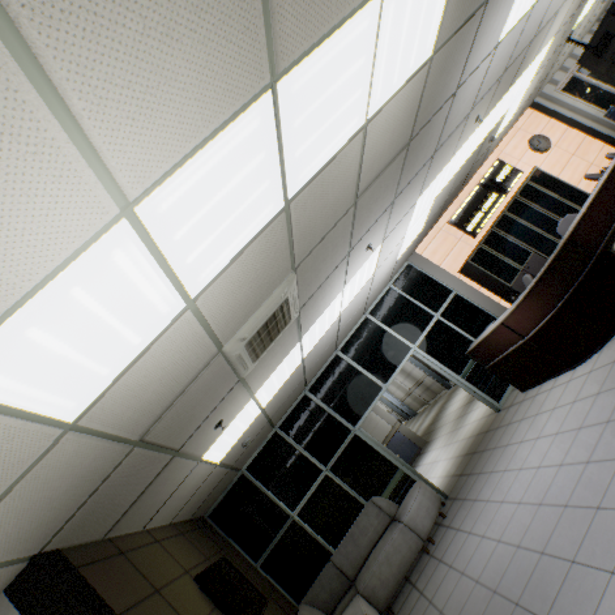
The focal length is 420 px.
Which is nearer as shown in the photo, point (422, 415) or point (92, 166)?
point (92, 166)

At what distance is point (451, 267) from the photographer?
9.60 meters

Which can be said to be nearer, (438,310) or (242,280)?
(242,280)

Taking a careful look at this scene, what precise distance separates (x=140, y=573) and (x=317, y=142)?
4205 mm

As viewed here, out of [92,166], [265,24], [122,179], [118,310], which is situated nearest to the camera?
[92,166]

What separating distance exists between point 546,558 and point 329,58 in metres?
4.41

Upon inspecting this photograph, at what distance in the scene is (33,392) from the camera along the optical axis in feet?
6.60

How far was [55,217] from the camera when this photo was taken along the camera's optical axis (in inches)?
61.2

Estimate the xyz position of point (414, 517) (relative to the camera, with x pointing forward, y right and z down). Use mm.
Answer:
(6823, 1739, 3418)

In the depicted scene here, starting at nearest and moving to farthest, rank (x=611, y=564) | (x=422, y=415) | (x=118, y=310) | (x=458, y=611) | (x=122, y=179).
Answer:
(x=122, y=179)
(x=118, y=310)
(x=611, y=564)
(x=458, y=611)
(x=422, y=415)

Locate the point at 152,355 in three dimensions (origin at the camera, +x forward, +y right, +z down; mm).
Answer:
(2733, -1018, 316)

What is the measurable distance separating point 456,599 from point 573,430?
2.37m

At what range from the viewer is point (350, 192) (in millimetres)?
3981

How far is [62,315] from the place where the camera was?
1873 mm

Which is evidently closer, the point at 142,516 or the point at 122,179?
the point at 122,179

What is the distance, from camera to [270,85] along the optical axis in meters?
2.14

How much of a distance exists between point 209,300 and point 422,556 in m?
6.18

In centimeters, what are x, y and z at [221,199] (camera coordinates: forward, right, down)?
(234, -48, -61)

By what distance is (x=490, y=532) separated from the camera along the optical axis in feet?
16.9

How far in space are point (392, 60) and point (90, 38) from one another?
2412mm

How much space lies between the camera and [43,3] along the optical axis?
1.14 metres

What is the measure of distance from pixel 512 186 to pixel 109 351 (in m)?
10.7

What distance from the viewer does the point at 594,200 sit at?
239 inches
